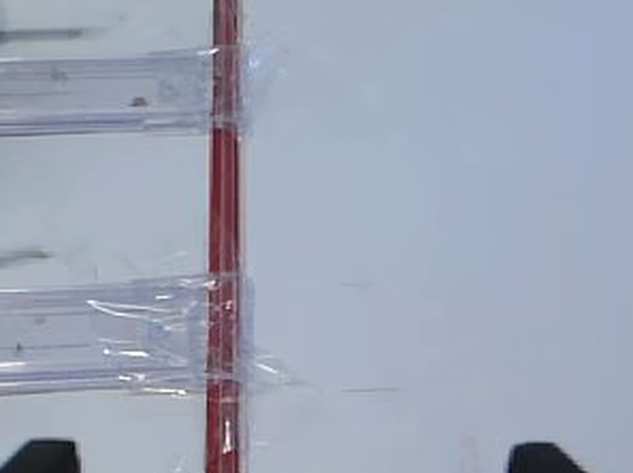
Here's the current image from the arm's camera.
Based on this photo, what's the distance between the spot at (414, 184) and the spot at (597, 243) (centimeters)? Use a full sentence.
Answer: The straight-line distance between the spot at (414, 184) and the spot at (597, 243) is 6.8 cm.
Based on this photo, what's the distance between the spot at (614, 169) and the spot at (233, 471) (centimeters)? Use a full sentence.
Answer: The straight-line distance between the spot at (614, 169) and the spot at (233, 471) is 18.3 cm.
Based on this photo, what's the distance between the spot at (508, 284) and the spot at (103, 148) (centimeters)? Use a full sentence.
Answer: The straight-line distance between the spot at (508, 284) and the spot at (103, 148) is 15.8 cm.
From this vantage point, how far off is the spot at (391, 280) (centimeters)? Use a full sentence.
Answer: The depth of the spot at (391, 280) is 35.8 cm.
